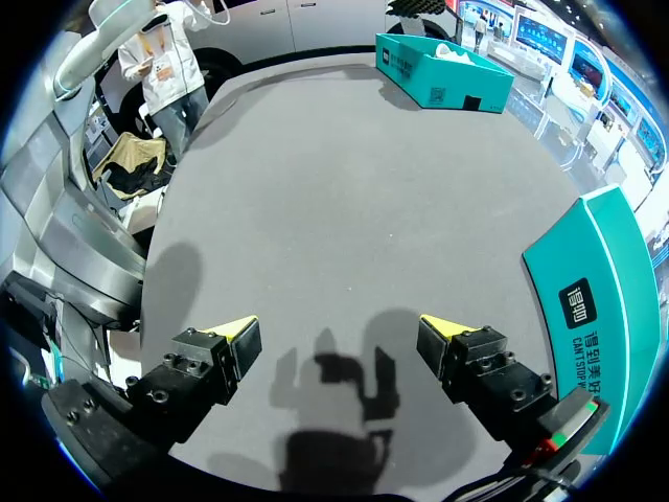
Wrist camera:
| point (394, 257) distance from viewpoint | 268 mm. |
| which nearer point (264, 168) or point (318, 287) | Point (318, 287). |
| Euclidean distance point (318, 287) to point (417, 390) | 168 mm. |
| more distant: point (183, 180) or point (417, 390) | Point (183, 180). |
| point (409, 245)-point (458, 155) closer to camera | Point (409, 245). |
